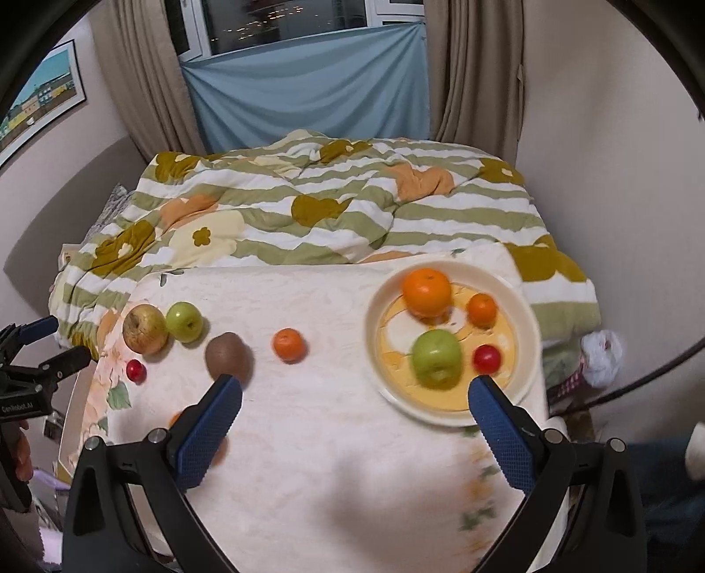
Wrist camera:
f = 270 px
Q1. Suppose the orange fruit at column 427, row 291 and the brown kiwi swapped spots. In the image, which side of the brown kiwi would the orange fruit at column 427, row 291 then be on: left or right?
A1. Left.

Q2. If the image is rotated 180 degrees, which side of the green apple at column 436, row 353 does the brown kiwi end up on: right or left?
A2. Right.

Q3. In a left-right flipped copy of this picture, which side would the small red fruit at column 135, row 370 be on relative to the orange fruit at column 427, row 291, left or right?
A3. Right.

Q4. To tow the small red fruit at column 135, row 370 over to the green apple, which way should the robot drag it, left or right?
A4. Right.

